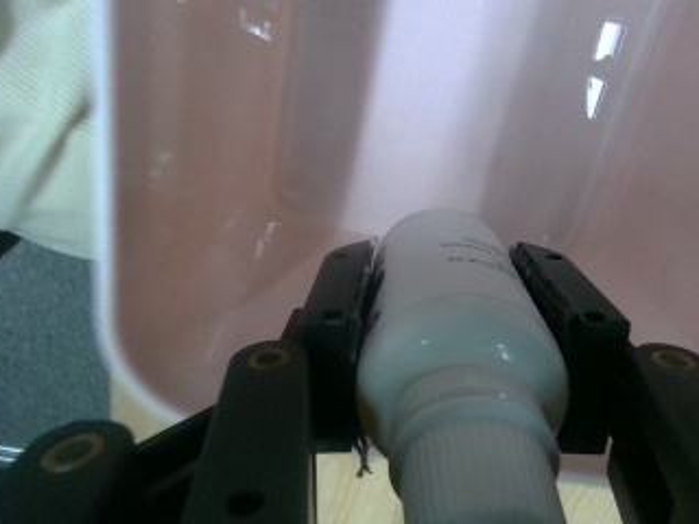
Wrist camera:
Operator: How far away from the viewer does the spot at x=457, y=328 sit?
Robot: 6.9 centimetres
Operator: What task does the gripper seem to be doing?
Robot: Moving a bottle into or out of a bin
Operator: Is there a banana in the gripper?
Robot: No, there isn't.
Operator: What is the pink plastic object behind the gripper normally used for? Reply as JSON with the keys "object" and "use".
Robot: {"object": "pink plastic bin", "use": "holding or storing things"}
